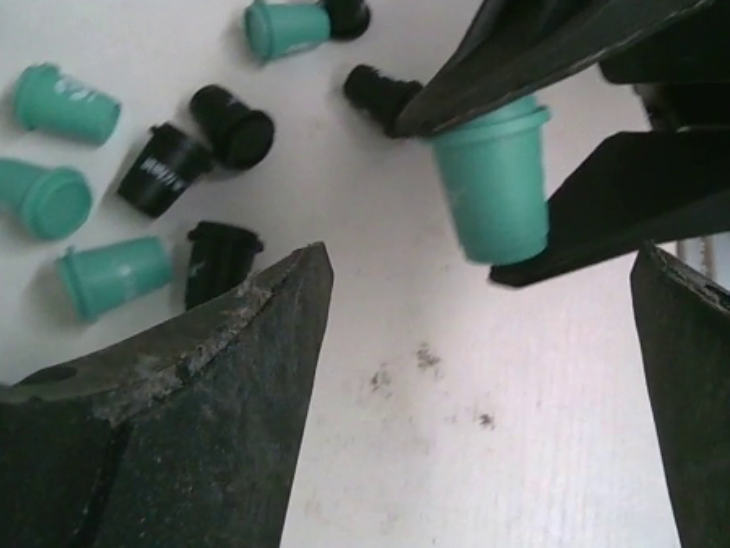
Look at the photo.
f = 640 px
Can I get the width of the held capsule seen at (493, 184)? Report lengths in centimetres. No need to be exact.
3 centimetres
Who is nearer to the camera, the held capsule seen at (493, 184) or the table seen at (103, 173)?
the held capsule
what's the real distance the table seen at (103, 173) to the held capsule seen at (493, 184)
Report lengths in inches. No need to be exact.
10 inches
